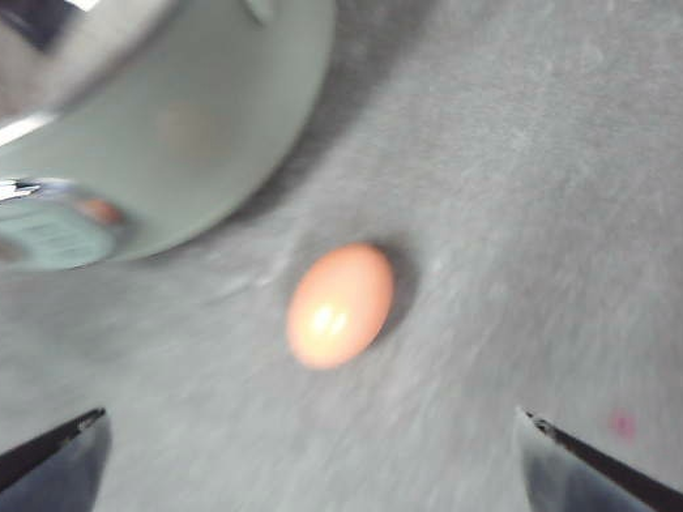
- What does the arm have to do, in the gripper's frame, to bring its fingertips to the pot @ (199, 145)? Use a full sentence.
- 51 mm left, 49 mm up and 134 mm forward to get there.
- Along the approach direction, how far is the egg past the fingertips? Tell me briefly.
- About 128 mm, forward only.
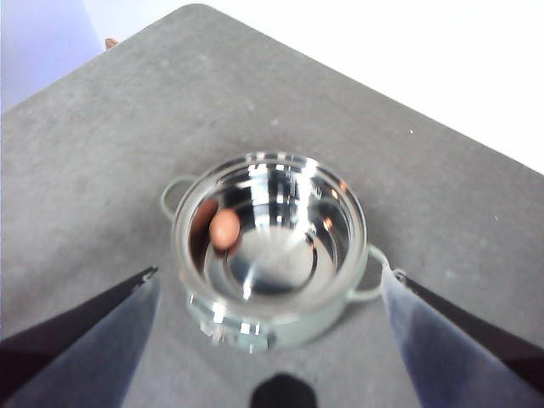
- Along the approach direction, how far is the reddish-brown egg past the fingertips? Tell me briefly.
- About 352 mm, forward only.
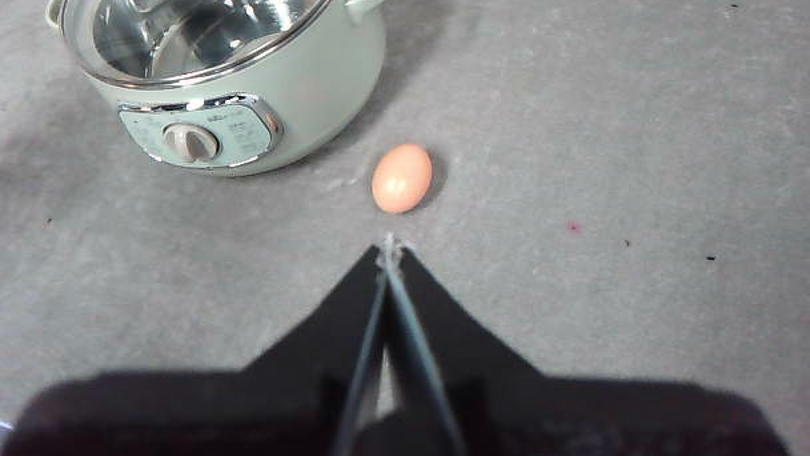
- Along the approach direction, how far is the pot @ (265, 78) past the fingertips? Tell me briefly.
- About 294 mm, forward only.
